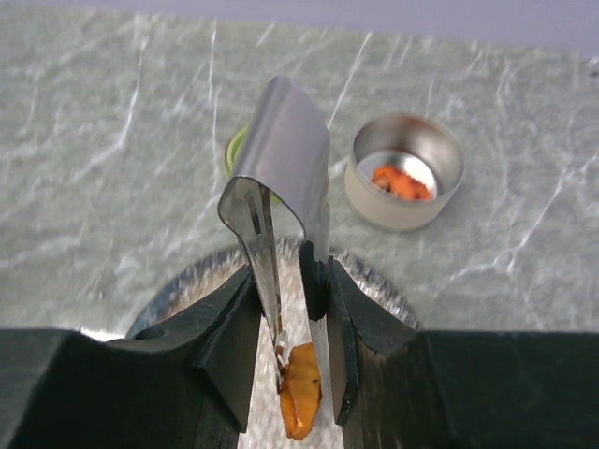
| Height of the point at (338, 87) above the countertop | 0.0 centimetres. |
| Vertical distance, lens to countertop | 35.1 centimetres. |
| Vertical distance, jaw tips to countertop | 21.1 centimetres. |
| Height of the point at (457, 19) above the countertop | 2.8 centimetres. |
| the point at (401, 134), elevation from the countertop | 4.0 centimetres. |
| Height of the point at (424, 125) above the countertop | 5.9 centimetres. |
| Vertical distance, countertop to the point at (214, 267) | 1.6 centimetres. |
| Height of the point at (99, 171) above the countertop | 0.0 centimetres. |
